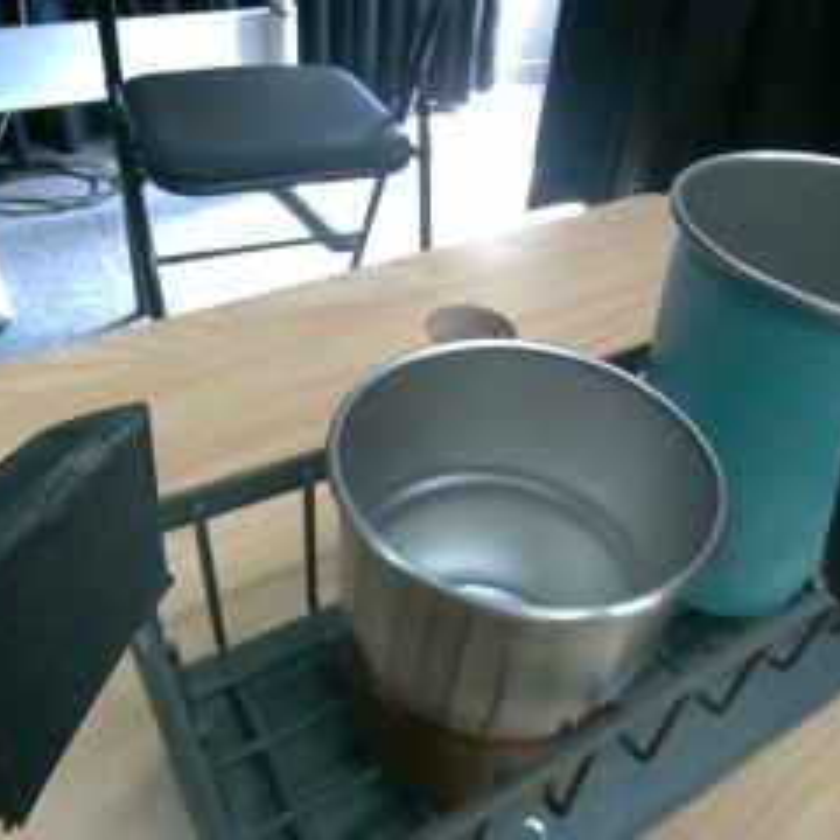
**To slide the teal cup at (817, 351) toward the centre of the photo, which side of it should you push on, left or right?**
Right

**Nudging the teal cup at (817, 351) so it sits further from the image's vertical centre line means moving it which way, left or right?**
Right

